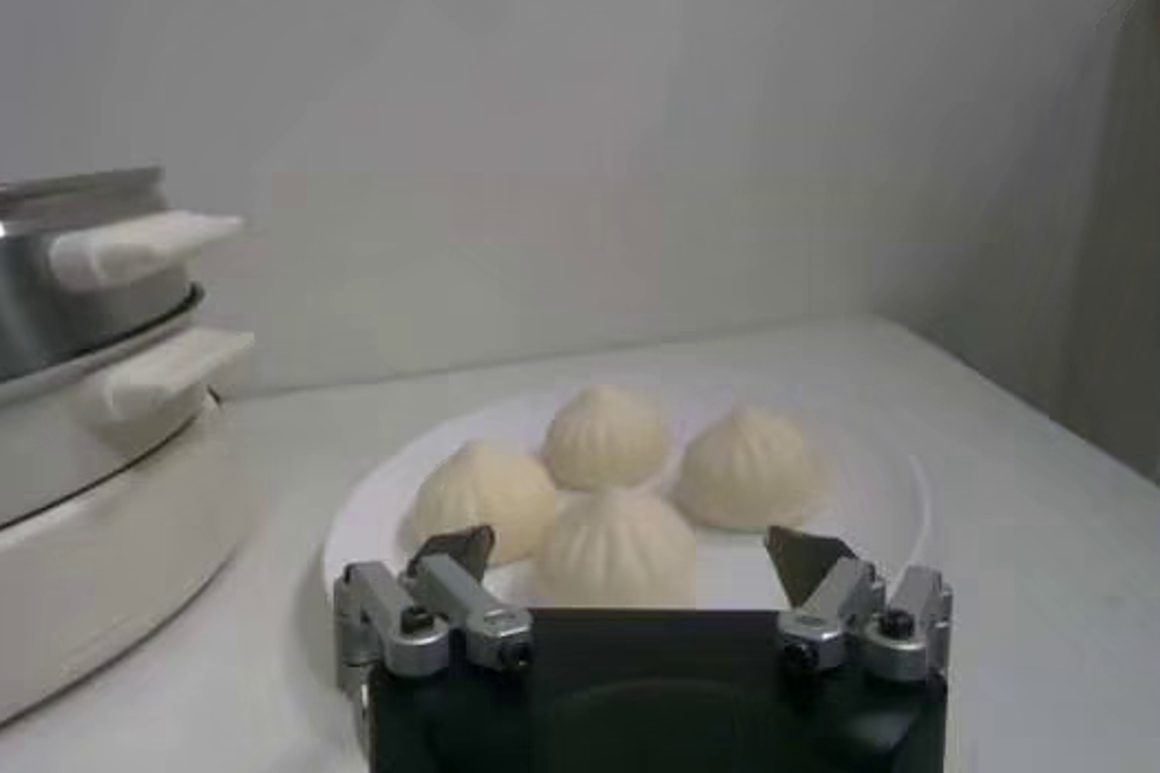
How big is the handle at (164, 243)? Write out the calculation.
True size ~ 9.3 cm
Edges: (52, 268), (242, 227)
Apparent size = sqrt((242 - 52)**2 + (268 - 227)**2) = 194 px
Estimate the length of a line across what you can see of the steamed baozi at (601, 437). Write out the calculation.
True size ~ 7.5 cm
Edges: (546, 437), (668, 437)
Apparent size = 668 - 546 = 122 px
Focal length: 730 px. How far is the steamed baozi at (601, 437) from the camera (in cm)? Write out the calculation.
Depth = focal length * true size / apparent size = 730 * 7.5 / 122 = 44.9 cm
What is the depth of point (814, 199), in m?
0.645
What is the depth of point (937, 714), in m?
0.137
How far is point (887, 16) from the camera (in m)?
0.592
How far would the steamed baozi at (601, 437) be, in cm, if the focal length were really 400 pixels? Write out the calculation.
Depth = focal length * true size / apparent size = 400 * 7.5 / 122 = 24.6 cm
